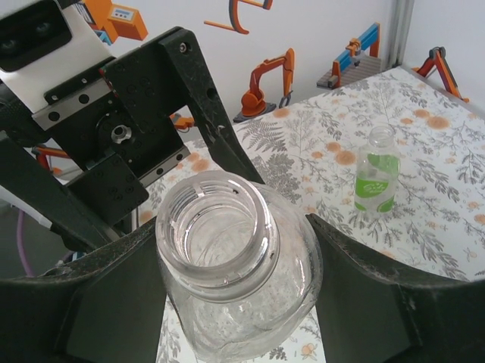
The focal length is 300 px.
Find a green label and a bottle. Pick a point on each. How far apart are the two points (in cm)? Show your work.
Green label: at (366, 188), depth ~ 43.1 cm
Bottle: at (377, 159), depth ~ 39.9 cm
Offset across the image ~ 4.1 cm
Depth offset = 43.1 - 39.9 = 3.2 cm
Total distance = sqrt(offset across the image**2 + depth offset**2) = sqrt(4.1**2 + 3.2**2) = 5.2 cm
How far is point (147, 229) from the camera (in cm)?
11.5
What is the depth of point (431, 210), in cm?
47.1
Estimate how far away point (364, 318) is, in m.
0.07
